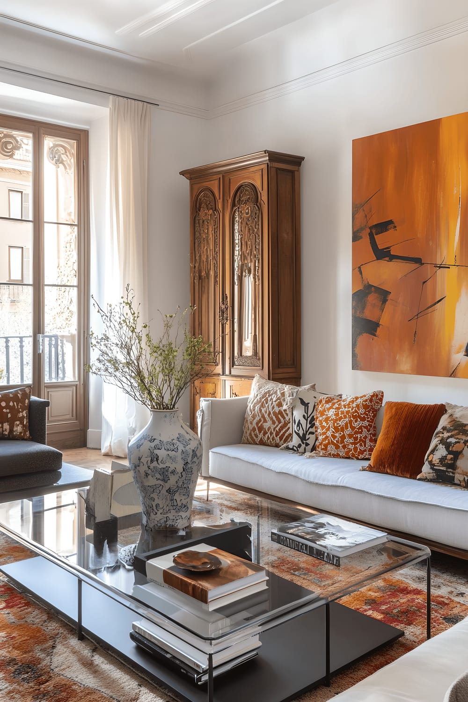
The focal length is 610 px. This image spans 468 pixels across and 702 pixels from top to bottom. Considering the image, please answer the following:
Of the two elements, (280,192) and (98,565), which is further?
(280,192)

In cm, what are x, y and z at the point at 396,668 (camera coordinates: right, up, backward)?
(34, -66, -129)

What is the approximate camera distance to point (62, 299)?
5.83 meters

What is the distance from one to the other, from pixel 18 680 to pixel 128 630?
14.9 inches

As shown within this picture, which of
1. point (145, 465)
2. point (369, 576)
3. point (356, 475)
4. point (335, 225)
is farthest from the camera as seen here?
point (335, 225)

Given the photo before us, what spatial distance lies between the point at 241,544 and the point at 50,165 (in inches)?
181

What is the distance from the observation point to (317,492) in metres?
3.32

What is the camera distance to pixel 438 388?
409 centimetres

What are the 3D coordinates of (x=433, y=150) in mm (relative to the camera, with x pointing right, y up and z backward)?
(1309, 1318, -4043)

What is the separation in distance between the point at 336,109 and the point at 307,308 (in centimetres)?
156

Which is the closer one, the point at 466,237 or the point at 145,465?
the point at 145,465

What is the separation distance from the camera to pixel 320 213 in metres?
4.92

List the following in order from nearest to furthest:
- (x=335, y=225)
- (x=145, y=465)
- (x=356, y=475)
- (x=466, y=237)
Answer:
(x=145, y=465)
(x=356, y=475)
(x=466, y=237)
(x=335, y=225)

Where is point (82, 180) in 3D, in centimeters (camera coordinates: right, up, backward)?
(-145, 163, -588)

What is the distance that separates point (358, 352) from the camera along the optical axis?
455 cm

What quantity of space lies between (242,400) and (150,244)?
222cm

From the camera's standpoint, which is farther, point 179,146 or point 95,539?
point 179,146

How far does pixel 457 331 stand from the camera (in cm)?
392

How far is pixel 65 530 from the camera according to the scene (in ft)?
7.95

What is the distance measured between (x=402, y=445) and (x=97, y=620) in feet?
5.90

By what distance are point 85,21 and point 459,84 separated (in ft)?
9.43

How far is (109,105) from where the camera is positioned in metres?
5.48

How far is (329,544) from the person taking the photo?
2082mm
